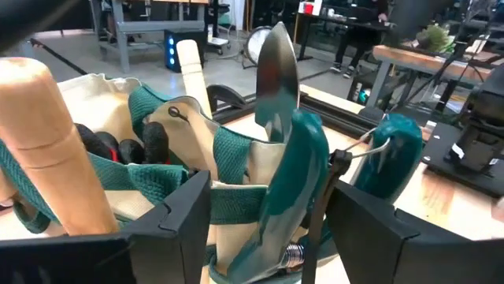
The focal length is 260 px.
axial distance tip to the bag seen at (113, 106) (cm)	10
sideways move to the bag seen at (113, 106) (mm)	121 left
